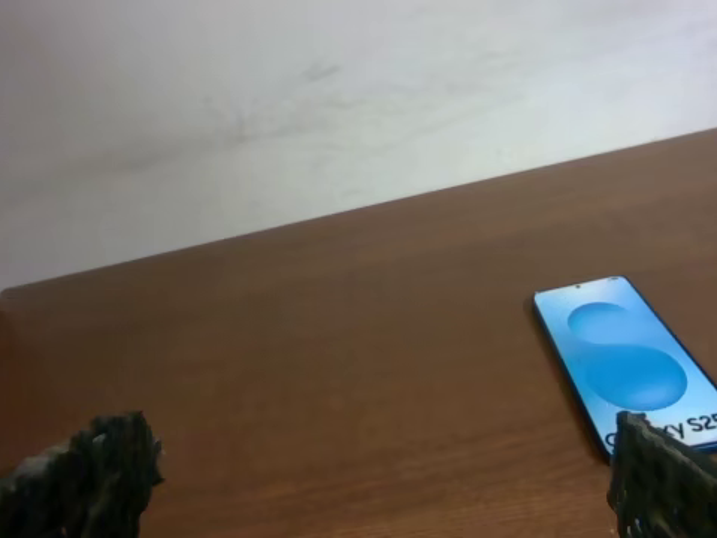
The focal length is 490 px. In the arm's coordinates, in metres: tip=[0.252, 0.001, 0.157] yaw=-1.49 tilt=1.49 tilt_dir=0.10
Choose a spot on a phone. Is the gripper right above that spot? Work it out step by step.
Phone: pixel (635, 372)
Where the gripper would land: below the image
Offset right in the image ≈ 0.115 m
Offset up in the image ≈ 0.159 m
Image right, in the arm's axes = (cos(yaw), sin(yaw)) = (cos(-1.49), sin(-1.49)) = (0.081, -0.997)
Image up, in the arm's axes = (-sin(yaw), cos(yaw)) = (0.997, 0.081)
Move = offset right · image right + offset up · image up = 0.115 · (0.081, -0.997) + 0.159 · (0.997, 0.081) = (0.168, -0.102) m
Goal = tip + move = (0.252, 0.001) + (0.168, -0.102) = (0.420, -0.101) m
Distance to move = √(0.168² + (-0.102)²) = 0.197 m
Lined up (within 0.02 m)? 0.197 ≥ 0.02, so no
